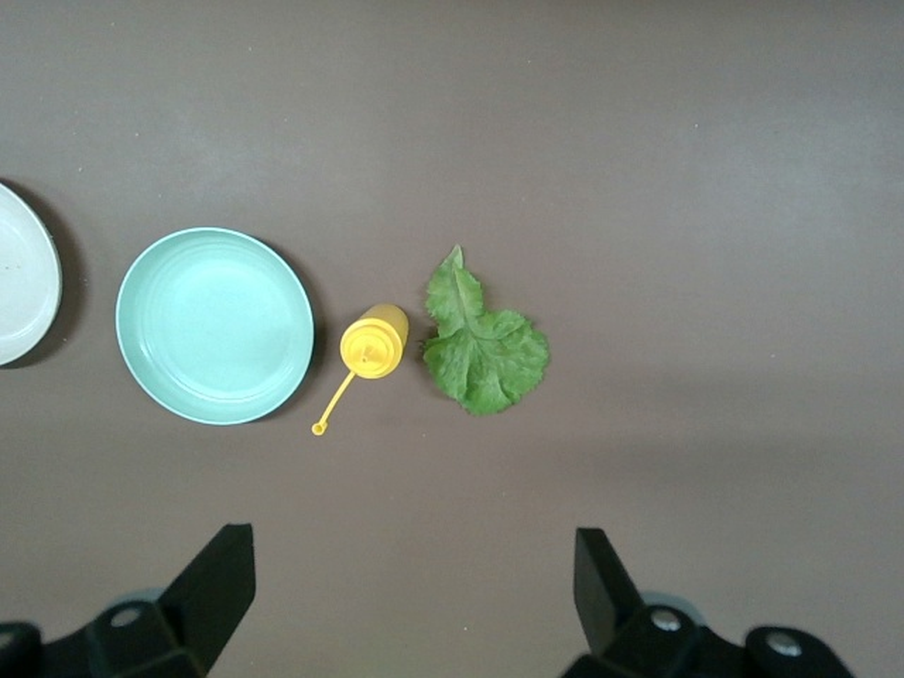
From the camera's view, the hand is located, with respect to the leaf, on the left.
Seen from the camera, the offset of the leaf at pixel (485,356) from the yellow bottle at pixel (372,345) is 9.2 cm right, 1.2 cm down and 14.3 cm forward.
